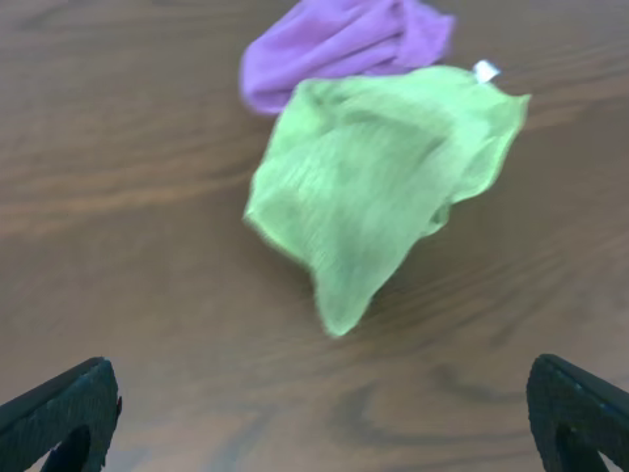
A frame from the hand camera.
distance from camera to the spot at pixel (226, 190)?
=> Roughly 364 mm.
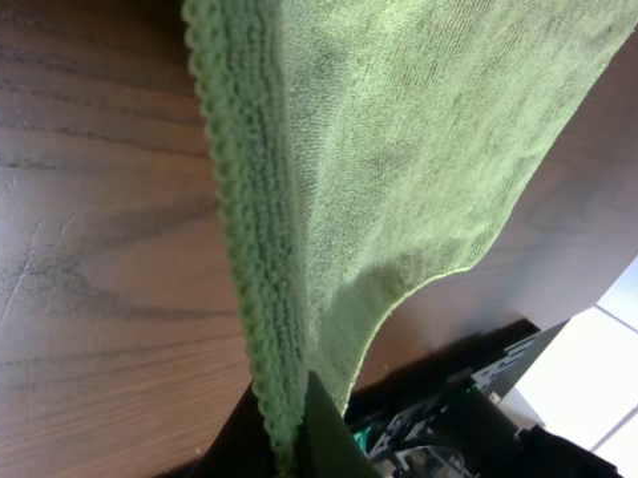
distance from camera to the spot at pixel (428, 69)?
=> Roughly 170 mm.
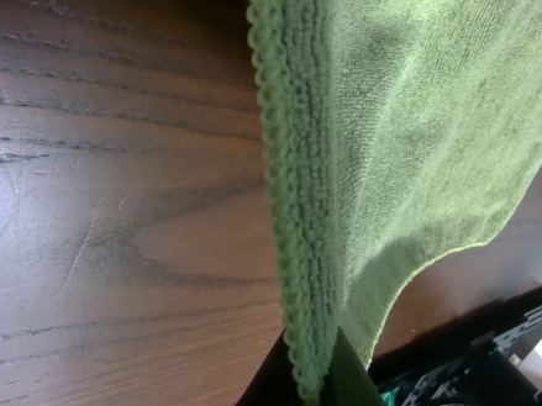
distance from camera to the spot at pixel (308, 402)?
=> Roughly 68 mm.
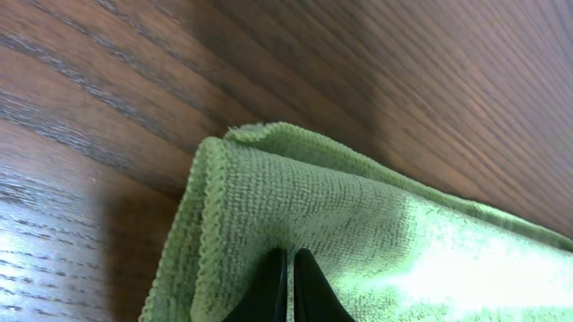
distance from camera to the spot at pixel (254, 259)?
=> Roughly 91 mm.
